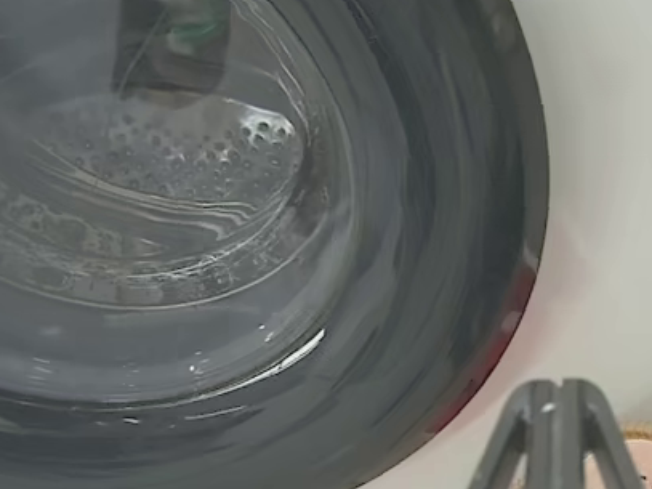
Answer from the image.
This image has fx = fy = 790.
Tell me: the point at (510,8) or the point at (513,340), which is nearer the camera?
A. the point at (510,8) B. the point at (513,340)
A
Give the range difference of the point at (50,132) relative to the point at (511,109).
A. 8 inches B. 4 inches
B
Could you estimate how far the point at (32,380) is from the camera?
A. 6 inches B. 41 inches C. 12 inches D. 22 inches
D
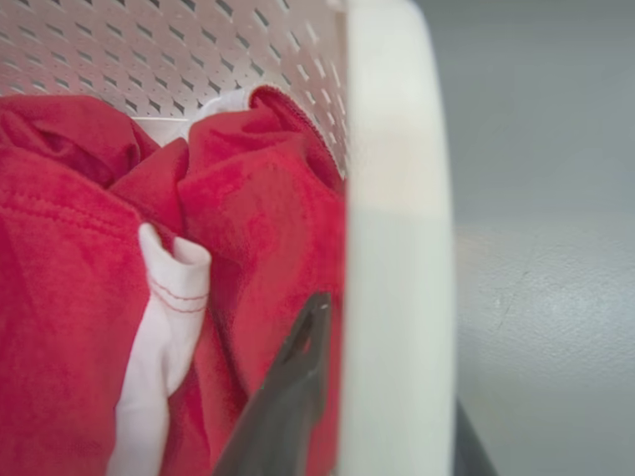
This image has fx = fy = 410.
Could you estimate how far the point at (571,289) is from the camera?
A. 3 inches B. 6 inches
B
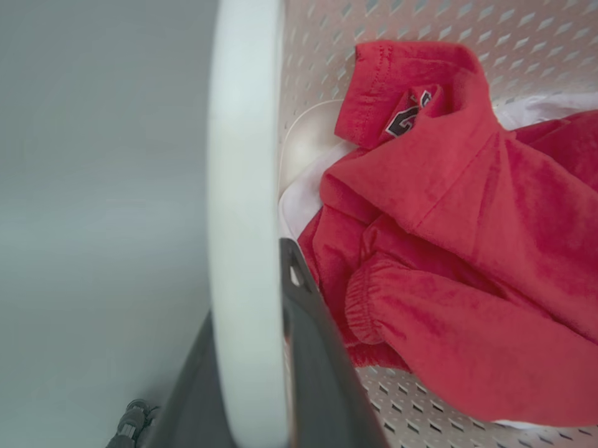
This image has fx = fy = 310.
Could you estimate how far the point at (100,137) is from the camera?
A. 5 inches B. 11 inches C. 7 inches
B
